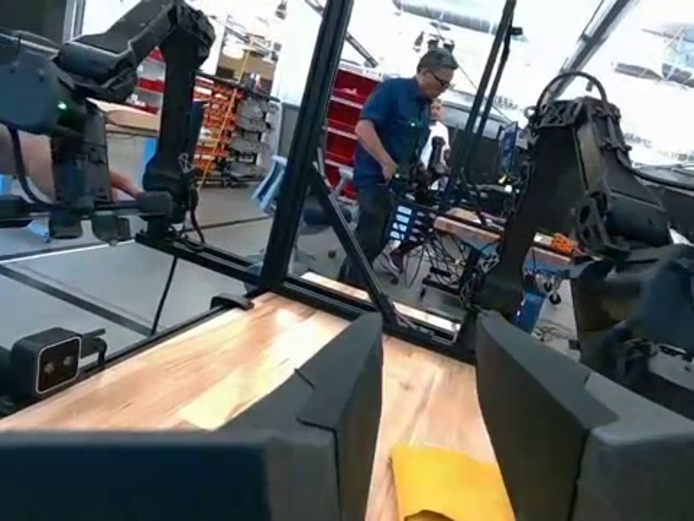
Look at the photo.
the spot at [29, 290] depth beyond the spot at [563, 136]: 178.5 cm
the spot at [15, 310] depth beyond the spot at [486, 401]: 209.1 cm
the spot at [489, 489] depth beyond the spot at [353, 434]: 36.8 cm
